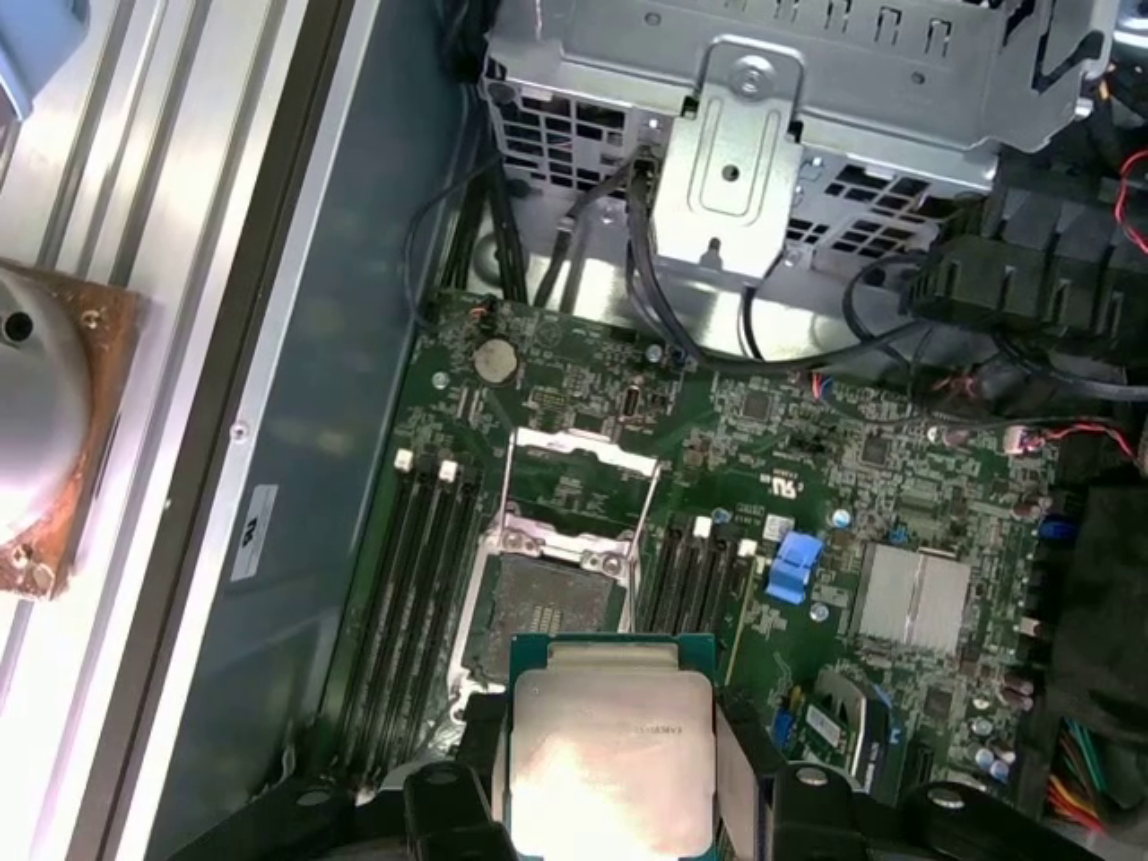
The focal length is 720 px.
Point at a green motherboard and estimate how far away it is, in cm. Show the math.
Pixel: (919, 512)
Edge pixels: (368, 526), (1007, 673)
Apparent size = √((1007 - 368)² + (673 - 526)²) = 656 px
Real size ≈ 29.9 cm
Distance from the camera = focal length × real size / apparent size = 720 × 29.9 / 656 = 32.8 cm
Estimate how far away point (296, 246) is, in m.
0.19
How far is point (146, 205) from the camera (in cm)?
36.0
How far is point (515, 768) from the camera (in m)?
0.15
